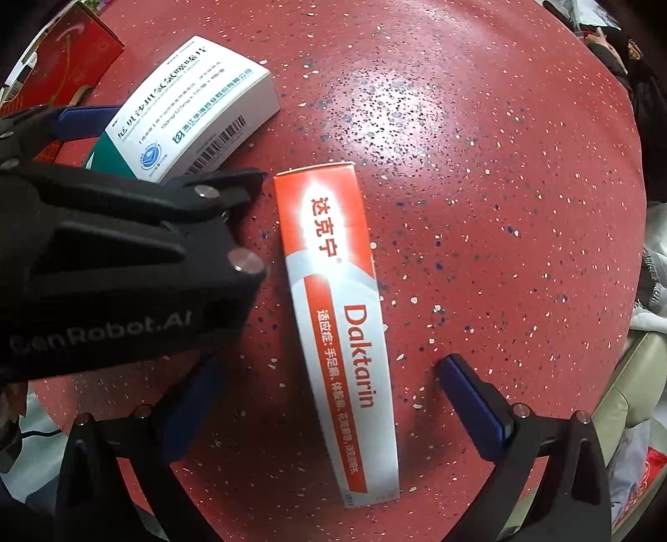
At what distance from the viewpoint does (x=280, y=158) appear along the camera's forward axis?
11.1 cm

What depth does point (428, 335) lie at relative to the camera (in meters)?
0.118

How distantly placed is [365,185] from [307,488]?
181 millimetres

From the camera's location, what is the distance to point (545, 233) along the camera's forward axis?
4.61 inches

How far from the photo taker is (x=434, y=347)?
0.118 metres

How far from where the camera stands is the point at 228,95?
0.078 metres

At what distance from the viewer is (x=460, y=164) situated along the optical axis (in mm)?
114

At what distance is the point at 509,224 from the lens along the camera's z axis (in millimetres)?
116

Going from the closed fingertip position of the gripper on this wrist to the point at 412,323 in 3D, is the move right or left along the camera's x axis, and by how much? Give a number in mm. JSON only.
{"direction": "right", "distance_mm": 37}

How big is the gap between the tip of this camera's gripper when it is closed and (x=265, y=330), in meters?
0.037

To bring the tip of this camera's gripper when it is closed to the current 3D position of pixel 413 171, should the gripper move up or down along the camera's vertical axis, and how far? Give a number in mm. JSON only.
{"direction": "up", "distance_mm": 89}

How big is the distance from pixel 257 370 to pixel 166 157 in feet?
0.345

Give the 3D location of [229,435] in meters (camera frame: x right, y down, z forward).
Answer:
(-0.059, 0.090, 0.119)

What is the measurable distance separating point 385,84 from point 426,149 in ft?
0.150

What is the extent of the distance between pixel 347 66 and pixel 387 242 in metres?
0.106

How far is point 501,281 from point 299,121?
0.444 feet

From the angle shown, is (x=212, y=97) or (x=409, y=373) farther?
(x=409, y=373)

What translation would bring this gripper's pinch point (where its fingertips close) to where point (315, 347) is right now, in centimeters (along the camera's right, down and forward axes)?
(-0.7, -1.3, -4.2)

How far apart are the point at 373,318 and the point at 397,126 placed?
0.098 m

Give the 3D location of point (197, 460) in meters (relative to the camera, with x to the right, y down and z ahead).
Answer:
(-0.087, 0.118, 0.119)

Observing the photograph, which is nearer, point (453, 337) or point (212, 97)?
point (212, 97)

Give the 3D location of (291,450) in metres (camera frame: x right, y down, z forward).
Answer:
(-0.023, 0.097, 0.121)

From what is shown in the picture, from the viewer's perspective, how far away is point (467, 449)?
0.122 meters

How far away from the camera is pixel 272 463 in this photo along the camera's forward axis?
122 millimetres

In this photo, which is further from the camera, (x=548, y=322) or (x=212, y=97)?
(x=548, y=322)
